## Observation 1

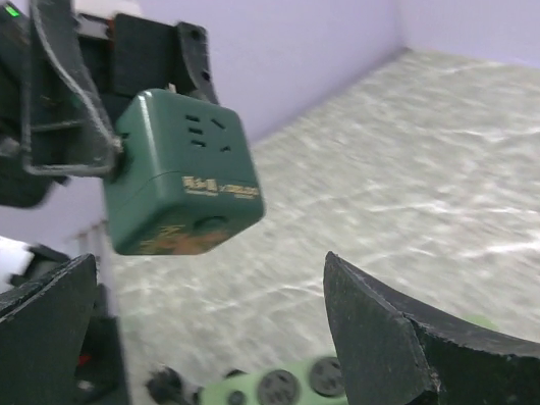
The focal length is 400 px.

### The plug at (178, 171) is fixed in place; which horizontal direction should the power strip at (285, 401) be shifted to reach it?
Left.

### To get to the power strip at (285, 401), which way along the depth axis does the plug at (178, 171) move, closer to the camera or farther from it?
Farther.

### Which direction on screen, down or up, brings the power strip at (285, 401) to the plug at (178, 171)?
Up.

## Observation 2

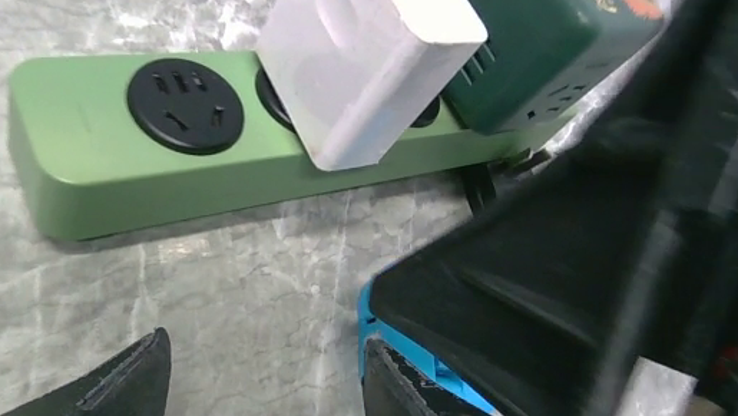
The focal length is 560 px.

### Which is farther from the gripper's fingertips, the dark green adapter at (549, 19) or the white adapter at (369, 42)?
The dark green adapter.

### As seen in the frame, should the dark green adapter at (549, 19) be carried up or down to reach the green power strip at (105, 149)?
Down.

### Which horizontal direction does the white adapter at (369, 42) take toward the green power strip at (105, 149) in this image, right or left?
Left.

